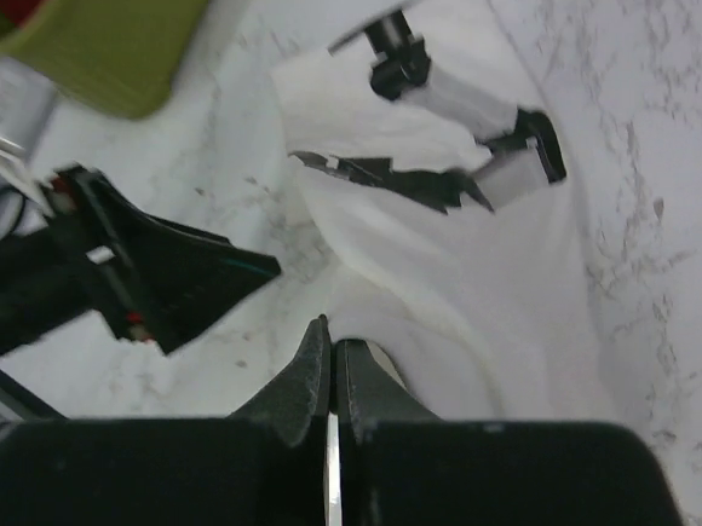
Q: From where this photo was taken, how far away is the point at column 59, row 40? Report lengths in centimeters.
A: Depth: 41.1cm.
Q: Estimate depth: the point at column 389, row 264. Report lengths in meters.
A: 0.444m or so.
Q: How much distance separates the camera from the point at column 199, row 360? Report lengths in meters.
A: Close to 0.459m.
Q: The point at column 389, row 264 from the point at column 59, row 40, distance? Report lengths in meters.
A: I'd say 0.357m.
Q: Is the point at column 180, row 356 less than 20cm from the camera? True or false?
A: false
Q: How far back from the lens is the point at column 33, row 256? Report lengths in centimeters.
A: The camera is 24.5cm from the point at column 33, row 256.
